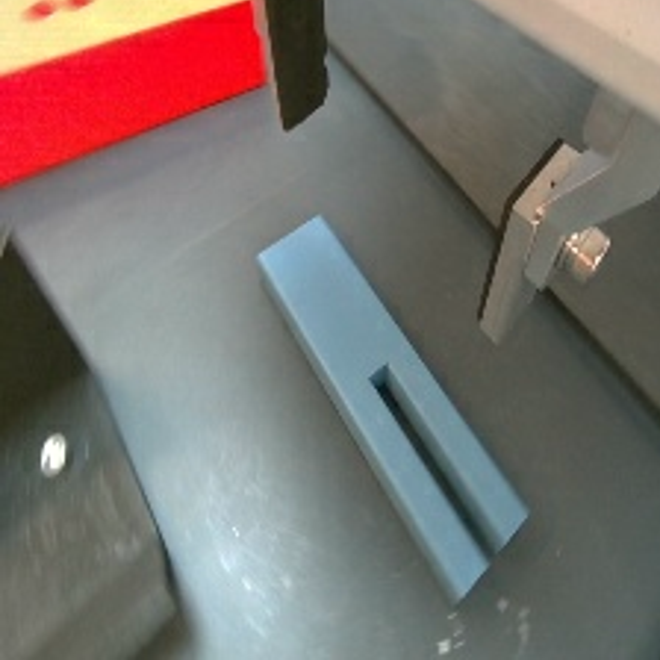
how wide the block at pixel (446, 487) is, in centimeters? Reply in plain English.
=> Edge to edge, the block at pixel (446, 487) spans 4.1 cm.
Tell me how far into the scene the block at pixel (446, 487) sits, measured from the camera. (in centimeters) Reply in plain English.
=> The range from the camera to the block at pixel (446, 487) is 20.0 cm.
